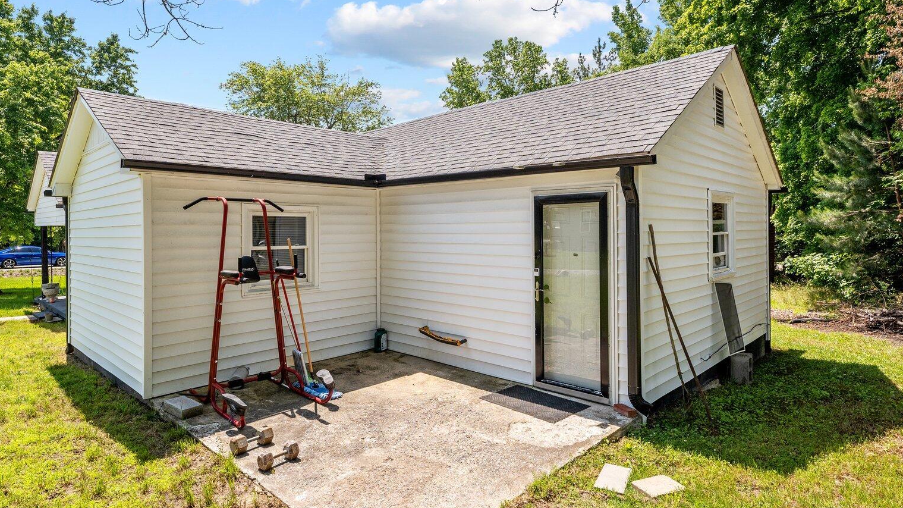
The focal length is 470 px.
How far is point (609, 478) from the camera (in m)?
3.526
